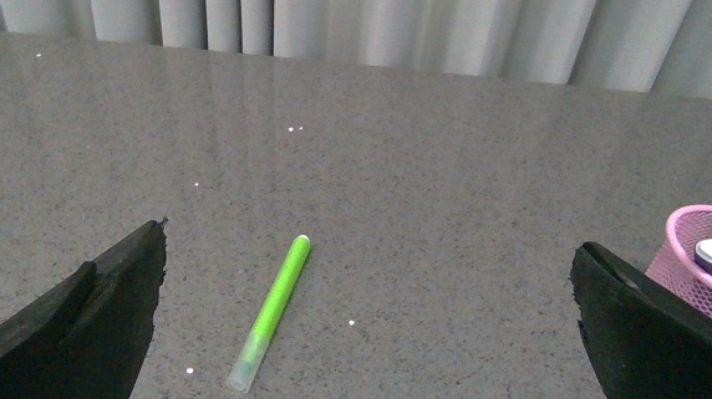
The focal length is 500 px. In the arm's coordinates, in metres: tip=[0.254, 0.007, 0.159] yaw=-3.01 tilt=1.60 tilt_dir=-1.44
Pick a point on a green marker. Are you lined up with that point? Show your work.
Green marker: pixel (240, 378)
Where the gripper would land if it went straight down: below the picture
Gap right in the picture ≈ -0.053 m
Gap up in the picture ≈ 0.124 m
Picture right, in the arm's axes = (cos(yaw), sin(yaw)) = (cos(-3.01), sin(-3.01)) = (-0.991, -0.131)
Picture up, in the arm's axes = (-sin(yaw), cos(yaw)) = (0.131, -0.991)
Move = gap right · picture right + gap up · picture up = -0.053 · (-0.991, -0.131) + 0.124 · (0.131, -0.991) = (0.069, -0.116) m
New position = tip + move = (0.254, 0.007) + (0.069, -0.116) = (0.323, -0.109) m
Distance to move = √(0.069² + (-0.116)²) = 0.135 m
Lined up (within 0.02 m)? 0.135 ≥ 0.02, so no
